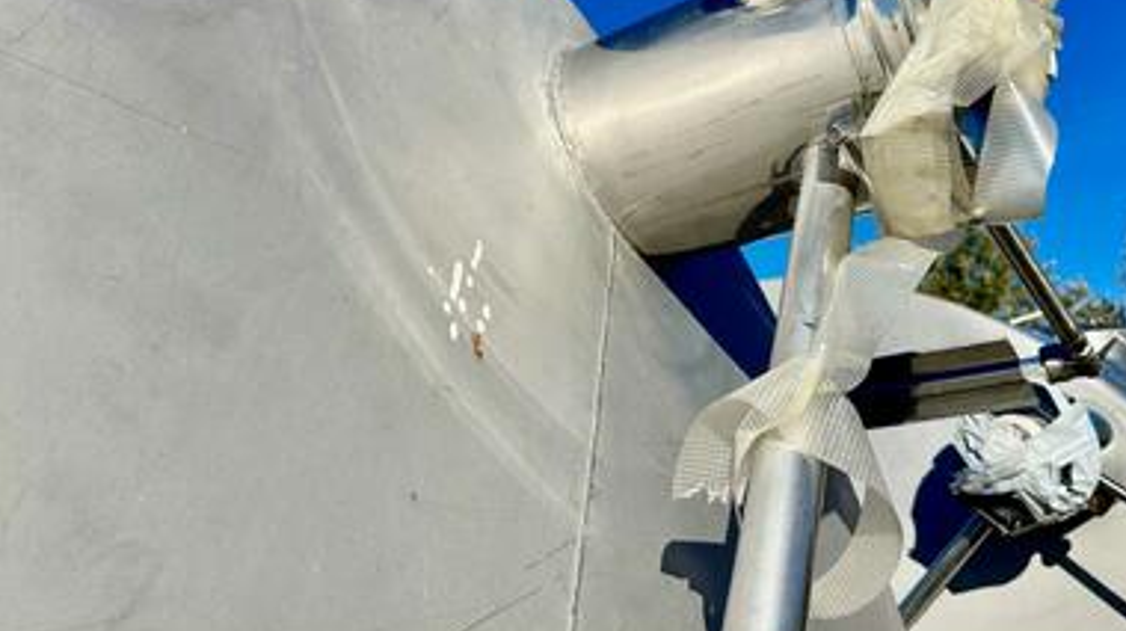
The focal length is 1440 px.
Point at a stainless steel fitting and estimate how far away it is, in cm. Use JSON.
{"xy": [745, 75], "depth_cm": 163.5}
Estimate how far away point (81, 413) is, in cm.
103.0
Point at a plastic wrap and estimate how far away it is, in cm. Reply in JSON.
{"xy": [958, 75], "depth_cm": 138.8}
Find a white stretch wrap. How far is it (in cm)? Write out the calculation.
Position in the image: (819, 419)
Endpoints: (813, 611), (857, 250)
Apparent size = sqrt((857 - 813)^2 + (611 - 250)^2) = 364 px
Physical size ≈ 30.5 cm
Distance = focal length * physical size / apparent size = 1440 * 30.5 / 364 = 120.7 cm
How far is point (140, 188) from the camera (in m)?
1.127
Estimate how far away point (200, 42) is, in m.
1.234
